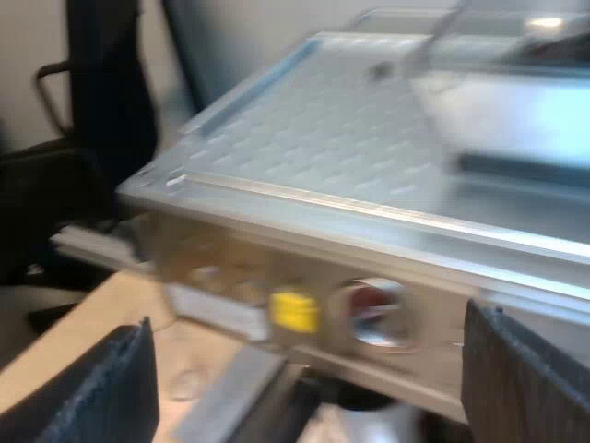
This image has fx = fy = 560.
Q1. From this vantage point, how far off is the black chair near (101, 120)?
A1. 43.1 inches

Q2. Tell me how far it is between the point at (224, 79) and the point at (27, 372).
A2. 29.5 inches

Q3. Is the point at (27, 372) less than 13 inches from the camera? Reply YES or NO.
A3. NO

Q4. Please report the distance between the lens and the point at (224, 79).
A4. 47.5 inches

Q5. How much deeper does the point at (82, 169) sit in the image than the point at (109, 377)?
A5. 40.9 inches

